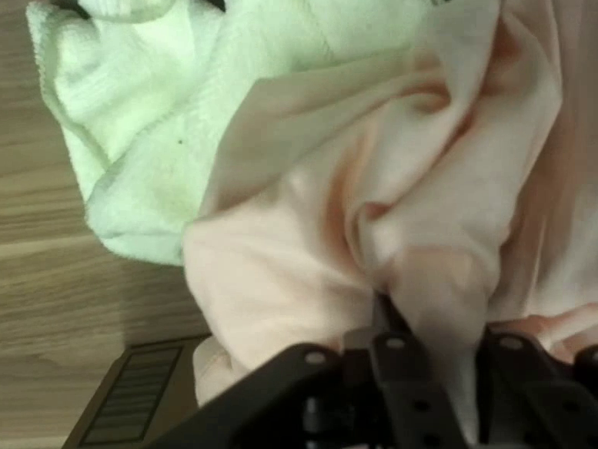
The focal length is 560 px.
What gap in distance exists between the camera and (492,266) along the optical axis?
145 mm

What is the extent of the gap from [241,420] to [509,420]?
0.167 ft

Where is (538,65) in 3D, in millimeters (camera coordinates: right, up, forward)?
(65, 43, 153)

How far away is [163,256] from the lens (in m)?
0.312

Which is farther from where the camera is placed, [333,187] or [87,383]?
[87,383]

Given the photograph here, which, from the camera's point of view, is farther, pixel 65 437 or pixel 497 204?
pixel 65 437

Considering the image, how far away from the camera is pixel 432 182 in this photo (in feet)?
0.485

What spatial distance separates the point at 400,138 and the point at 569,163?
49 millimetres

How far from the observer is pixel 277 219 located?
15.6cm

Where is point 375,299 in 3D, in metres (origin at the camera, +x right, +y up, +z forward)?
(0.021, -0.020, 0.152)

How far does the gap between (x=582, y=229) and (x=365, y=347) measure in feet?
0.223

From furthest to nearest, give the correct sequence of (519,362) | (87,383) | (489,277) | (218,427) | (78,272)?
1. (87,383)
2. (78,272)
3. (489,277)
4. (519,362)
5. (218,427)

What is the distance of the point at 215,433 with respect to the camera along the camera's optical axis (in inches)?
3.76

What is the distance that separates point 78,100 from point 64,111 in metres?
0.012

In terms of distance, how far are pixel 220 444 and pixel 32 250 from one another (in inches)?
11.63

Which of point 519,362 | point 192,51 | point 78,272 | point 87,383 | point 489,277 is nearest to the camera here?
point 519,362

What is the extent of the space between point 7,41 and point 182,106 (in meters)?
0.107

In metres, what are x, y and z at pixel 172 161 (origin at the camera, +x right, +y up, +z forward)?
(-0.057, 0.028, 0.257)

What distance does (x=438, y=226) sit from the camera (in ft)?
0.471

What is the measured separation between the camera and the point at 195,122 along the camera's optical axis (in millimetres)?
244

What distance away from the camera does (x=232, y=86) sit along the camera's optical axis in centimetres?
23.4

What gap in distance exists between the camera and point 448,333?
5.33 inches

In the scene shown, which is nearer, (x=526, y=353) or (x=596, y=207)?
(x=526, y=353)
